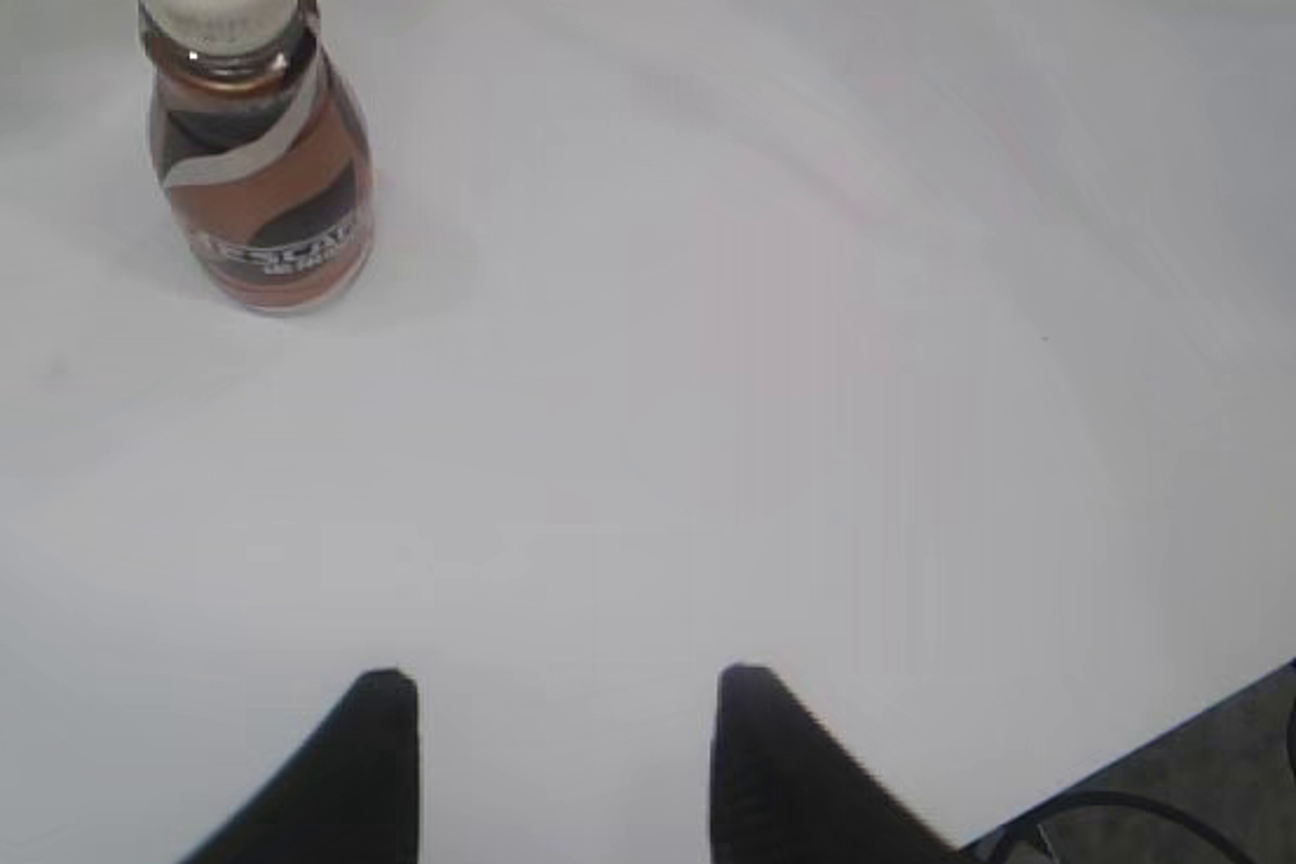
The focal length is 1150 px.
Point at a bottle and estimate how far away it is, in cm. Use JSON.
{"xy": [256, 122], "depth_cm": 27.0}
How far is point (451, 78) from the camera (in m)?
0.403
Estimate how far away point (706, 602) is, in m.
0.383
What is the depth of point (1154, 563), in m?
0.407
